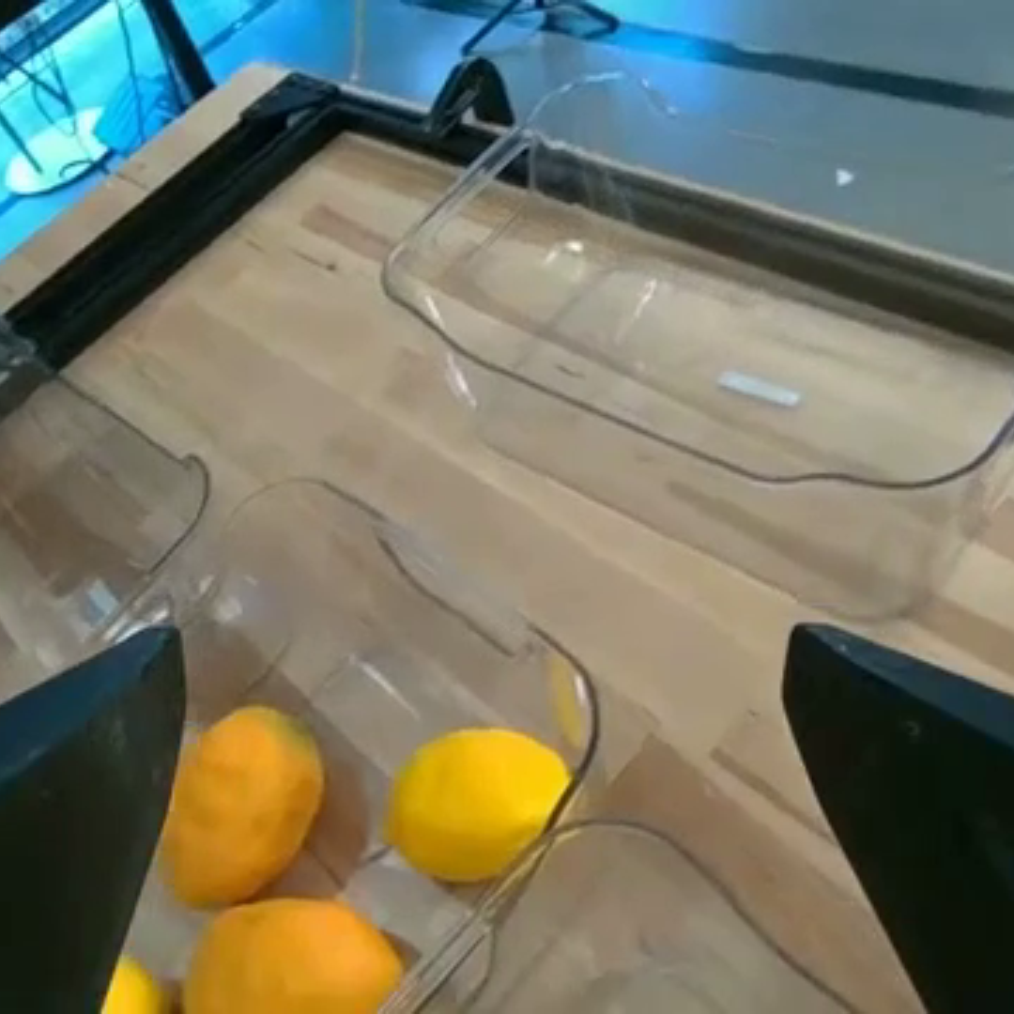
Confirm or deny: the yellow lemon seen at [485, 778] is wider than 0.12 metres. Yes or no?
No

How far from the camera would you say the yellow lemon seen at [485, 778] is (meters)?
0.321 metres

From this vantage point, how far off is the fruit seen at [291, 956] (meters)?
0.298 metres

